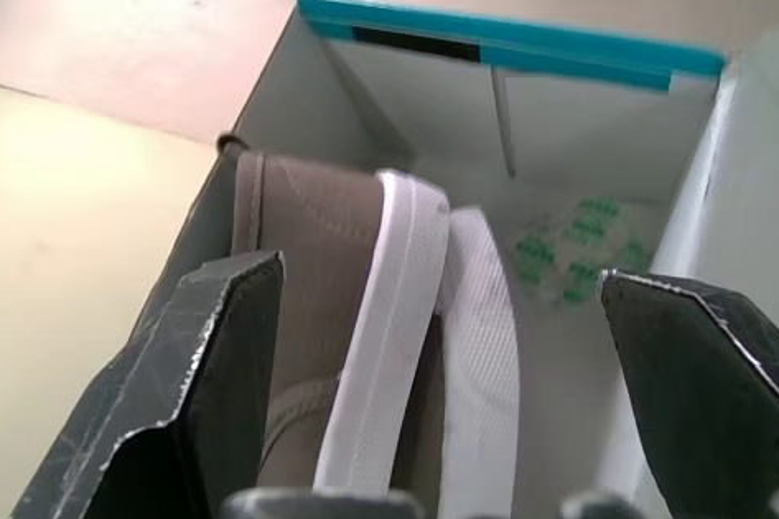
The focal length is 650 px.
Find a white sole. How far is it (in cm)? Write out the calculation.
Pixel: (356, 458)
Endpoints: (355, 329), (423, 343)
Span in the image = sqrt((423 - 355)^2 + (343 - 329)^2) = 69 px
True span: about 1.9 cm
Depth = focal length * true span / span in the image = 650 * 1.9 / 69 = 17.9 cm
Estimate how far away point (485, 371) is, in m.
0.168
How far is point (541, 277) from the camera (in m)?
0.251
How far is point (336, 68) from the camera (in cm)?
23.4
